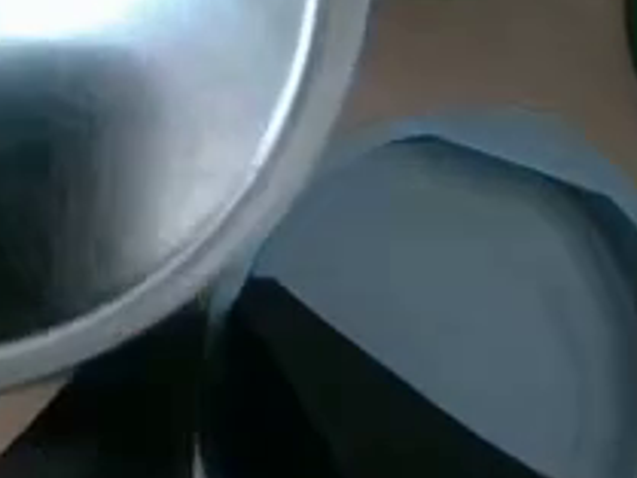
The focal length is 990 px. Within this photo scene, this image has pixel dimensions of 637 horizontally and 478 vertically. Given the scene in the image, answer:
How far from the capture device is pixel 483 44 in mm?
201

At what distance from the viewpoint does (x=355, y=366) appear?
85 mm

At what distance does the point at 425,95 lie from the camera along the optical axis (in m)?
0.20

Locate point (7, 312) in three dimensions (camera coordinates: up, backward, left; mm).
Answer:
(-7, -91, 29)

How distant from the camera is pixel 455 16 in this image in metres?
0.20

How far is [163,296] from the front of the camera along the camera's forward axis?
0.09 m

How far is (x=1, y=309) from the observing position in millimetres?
91

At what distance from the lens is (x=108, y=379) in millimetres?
77

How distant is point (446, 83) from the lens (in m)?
0.20

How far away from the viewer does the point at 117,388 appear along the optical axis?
75mm
